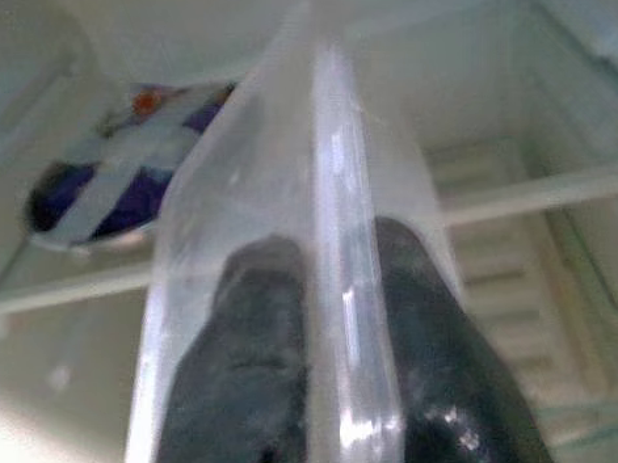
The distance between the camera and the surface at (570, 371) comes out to 12.5 inches.
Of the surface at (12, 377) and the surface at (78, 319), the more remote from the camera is the surface at (78, 319).
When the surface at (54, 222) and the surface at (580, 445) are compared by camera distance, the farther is the surface at (580, 445).
